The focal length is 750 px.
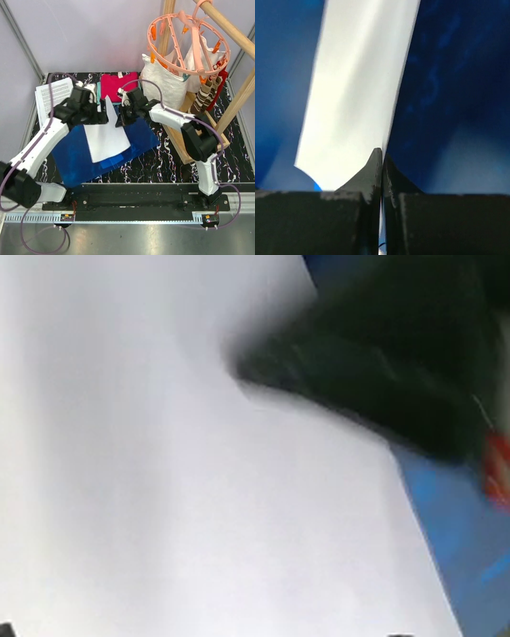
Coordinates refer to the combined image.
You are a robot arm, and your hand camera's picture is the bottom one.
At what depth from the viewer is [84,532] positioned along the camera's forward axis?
0.923ft

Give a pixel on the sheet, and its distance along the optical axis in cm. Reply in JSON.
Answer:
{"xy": [75, 414], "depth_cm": 28.0}

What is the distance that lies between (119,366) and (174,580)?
0.279 ft

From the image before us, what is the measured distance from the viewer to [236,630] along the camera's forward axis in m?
0.299

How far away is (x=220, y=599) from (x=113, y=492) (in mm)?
61

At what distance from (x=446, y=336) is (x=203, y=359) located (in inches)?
4.28

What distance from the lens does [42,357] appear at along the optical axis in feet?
0.911

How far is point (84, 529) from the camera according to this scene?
28.1cm

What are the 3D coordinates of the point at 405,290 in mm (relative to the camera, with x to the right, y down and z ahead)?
(38, -39, 202)

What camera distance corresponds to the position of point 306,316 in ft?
0.727

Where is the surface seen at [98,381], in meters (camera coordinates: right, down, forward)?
(-0.059, -0.023, 0.282)

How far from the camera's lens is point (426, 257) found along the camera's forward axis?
19.6 centimetres

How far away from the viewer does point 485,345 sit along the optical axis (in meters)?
0.192

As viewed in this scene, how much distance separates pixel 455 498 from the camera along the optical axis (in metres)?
0.355
